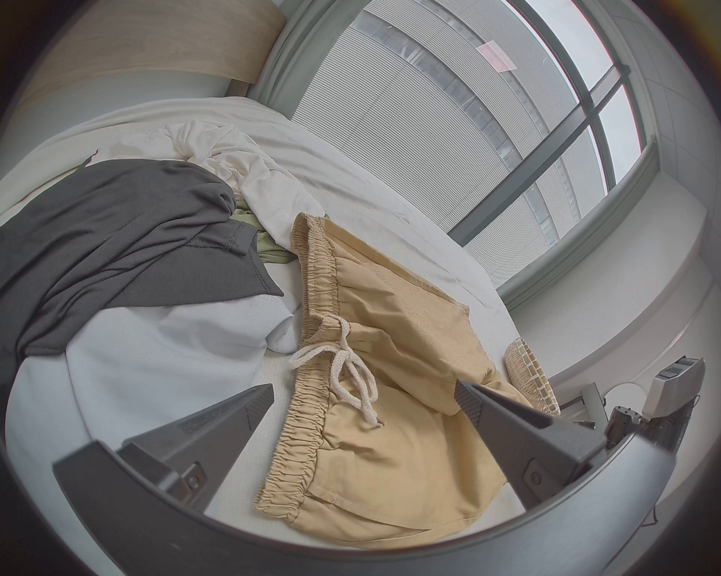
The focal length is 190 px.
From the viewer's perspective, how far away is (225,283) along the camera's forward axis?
0.441 ft

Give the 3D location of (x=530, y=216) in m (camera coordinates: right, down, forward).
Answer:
(1.310, -0.553, 1.143)

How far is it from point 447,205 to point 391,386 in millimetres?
1344

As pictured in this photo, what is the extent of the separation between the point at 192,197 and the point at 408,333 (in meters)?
0.24

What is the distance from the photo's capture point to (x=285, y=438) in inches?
4.15

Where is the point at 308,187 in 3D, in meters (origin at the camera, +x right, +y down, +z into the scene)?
(-0.108, -0.213, 0.375)

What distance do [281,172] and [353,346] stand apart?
0.29 metres

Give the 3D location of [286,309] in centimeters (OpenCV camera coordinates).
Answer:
(-5.9, 1.7, 15.0)

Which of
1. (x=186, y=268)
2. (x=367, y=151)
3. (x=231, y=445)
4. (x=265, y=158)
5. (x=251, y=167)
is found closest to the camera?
(x=231, y=445)

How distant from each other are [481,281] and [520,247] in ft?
2.60

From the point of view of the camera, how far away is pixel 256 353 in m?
0.14

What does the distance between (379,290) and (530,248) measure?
1.79m

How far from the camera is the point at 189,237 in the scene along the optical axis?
4.84 inches

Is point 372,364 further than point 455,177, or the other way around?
point 455,177

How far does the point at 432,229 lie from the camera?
3.061 feet

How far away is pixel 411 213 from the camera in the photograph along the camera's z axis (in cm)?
85.9

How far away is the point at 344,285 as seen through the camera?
19.1 cm

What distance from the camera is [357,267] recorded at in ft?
0.68

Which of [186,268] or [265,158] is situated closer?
[186,268]

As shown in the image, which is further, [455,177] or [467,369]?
[455,177]

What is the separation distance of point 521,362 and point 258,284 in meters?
0.59

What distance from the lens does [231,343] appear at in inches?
4.72

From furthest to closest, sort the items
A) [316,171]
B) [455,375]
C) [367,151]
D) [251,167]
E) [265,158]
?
[367,151] → [316,171] → [265,158] → [251,167] → [455,375]
